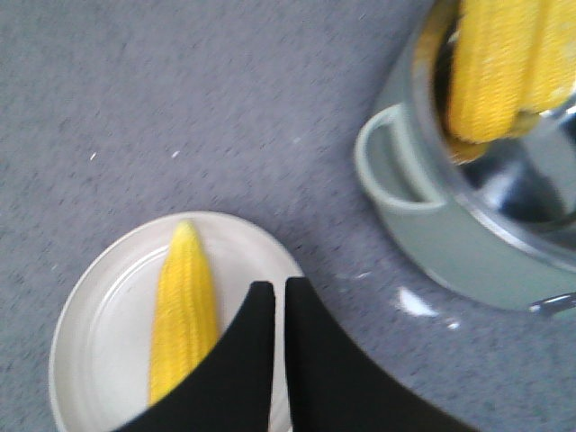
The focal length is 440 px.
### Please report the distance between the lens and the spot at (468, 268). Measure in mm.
291

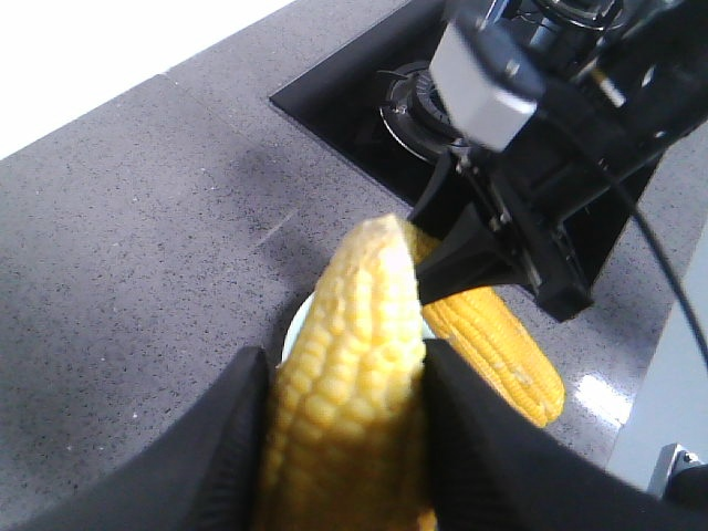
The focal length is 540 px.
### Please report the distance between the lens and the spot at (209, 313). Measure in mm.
478

